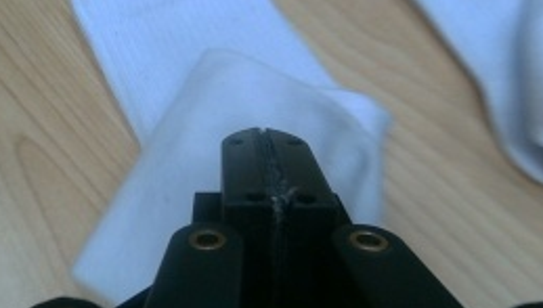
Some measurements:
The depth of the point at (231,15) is 17.7cm.
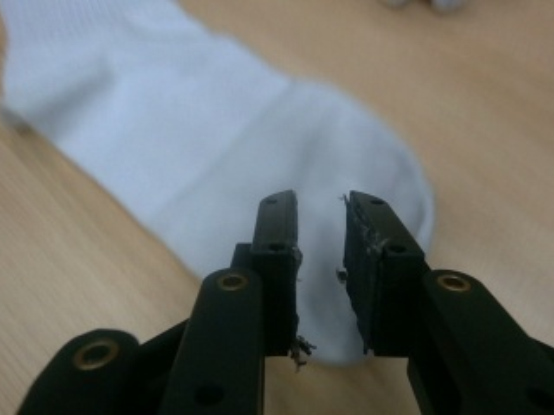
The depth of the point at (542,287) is 12.4cm.
